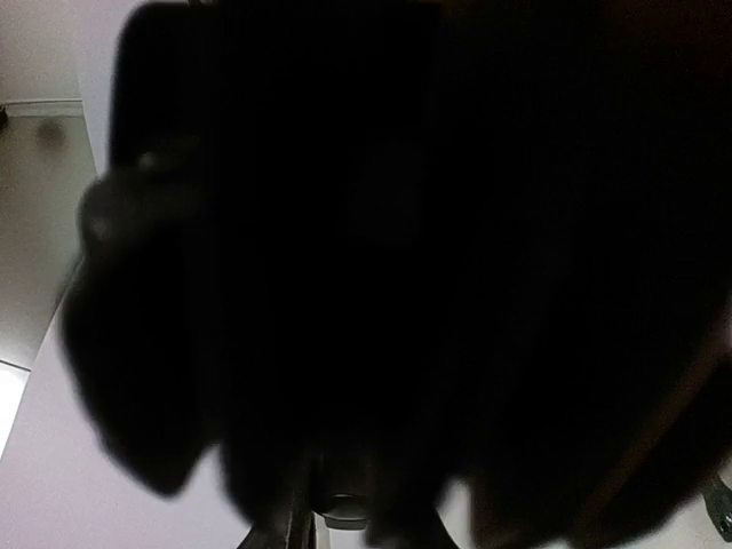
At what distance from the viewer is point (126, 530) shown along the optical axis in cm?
43.8

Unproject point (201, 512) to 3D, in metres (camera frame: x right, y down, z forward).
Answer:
(-0.239, 0.381, 0.492)

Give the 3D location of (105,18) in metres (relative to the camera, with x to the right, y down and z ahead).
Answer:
(-0.491, -0.491, 0.547)

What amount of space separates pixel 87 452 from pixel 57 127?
1284mm

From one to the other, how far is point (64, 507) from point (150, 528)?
16.1cm

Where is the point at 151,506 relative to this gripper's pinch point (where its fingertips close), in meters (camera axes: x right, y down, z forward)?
(-0.321, 0.322, 0.384)

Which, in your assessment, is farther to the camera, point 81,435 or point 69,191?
point 69,191

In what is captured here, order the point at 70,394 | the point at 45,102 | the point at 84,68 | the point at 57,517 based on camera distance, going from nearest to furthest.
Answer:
the point at 57,517, the point at 70,394, the point at 84,68, the point at 45,102

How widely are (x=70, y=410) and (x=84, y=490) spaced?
5.93 inches

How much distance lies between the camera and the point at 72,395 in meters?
0.56

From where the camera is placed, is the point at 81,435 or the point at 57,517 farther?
the point at 81,435

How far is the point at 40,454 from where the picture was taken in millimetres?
470

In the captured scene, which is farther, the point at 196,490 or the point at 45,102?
the point at 45,102

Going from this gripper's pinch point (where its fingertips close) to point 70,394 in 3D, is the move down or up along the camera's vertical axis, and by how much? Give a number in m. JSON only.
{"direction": "down", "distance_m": 0.177}

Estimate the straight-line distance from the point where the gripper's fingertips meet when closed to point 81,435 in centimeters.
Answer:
67.8

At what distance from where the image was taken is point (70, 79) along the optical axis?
1.03 metres

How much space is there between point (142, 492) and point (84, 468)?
0.380 ft

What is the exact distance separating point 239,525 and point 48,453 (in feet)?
1.19

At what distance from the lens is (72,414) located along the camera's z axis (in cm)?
53.4

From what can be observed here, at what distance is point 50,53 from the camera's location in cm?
94.7

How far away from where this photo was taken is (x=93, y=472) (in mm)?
482

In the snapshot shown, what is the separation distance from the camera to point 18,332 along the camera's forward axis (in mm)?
615

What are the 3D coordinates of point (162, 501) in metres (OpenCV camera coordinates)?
(-0.304, 0.368, 0.487)

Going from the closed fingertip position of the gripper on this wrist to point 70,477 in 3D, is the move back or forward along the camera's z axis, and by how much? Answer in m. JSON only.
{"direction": "forward", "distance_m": 0.371}

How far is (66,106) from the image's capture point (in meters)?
1.13

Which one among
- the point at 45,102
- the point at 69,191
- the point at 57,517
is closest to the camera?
the point at 57,517

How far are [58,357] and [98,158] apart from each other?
506mm
